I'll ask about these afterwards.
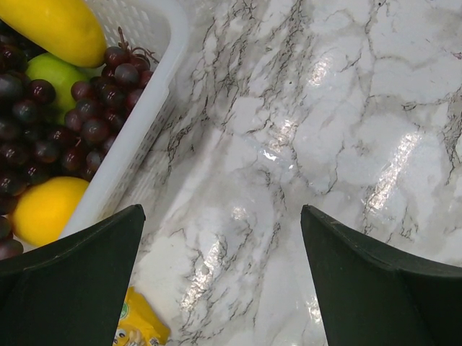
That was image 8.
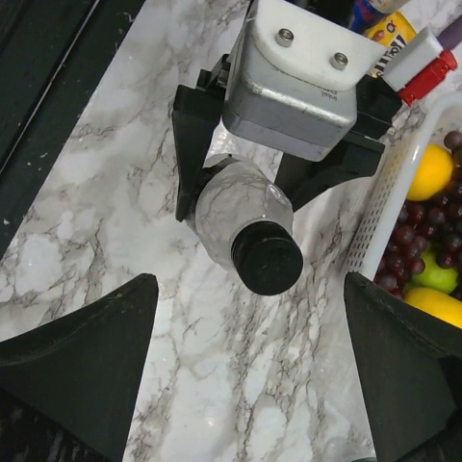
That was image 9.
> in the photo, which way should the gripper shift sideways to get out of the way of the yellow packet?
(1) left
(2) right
1
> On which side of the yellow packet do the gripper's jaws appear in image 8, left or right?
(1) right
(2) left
1
